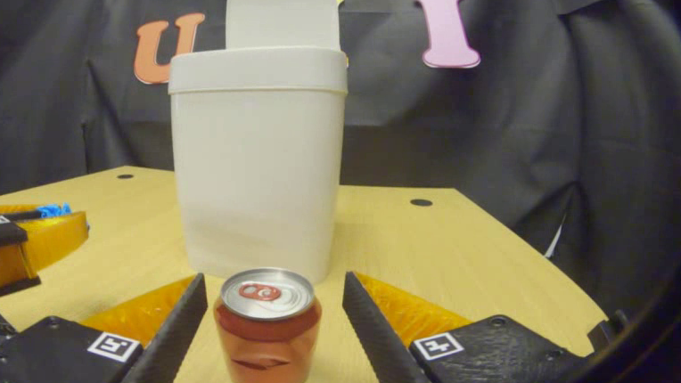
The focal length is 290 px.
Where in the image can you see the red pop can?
(269, 332)

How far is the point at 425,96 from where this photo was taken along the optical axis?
694 millimetres

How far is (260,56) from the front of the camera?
237mm

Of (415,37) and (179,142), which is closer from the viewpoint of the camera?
(179,142)

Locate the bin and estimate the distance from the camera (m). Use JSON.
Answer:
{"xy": [256, 172], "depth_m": 0.280}

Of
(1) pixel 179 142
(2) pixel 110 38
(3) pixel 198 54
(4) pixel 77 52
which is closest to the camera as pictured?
(3) pixel 198 54

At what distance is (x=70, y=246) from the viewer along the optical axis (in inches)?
4.93

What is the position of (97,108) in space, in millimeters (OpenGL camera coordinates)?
(-935, 349, -763)

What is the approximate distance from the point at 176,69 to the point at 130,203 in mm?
441

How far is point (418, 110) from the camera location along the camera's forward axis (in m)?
0.708

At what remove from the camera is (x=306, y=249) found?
12.74 inches

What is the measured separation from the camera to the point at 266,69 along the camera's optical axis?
242mm

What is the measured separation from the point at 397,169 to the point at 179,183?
59.3cm

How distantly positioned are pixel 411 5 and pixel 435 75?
24.5 cm

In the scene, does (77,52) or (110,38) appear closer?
(77,52)

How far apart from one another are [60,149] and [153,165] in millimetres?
426

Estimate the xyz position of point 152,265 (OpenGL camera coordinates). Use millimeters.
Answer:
(-246, -126, -316)

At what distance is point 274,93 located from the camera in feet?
0.824

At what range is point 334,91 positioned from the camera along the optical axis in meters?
0.263
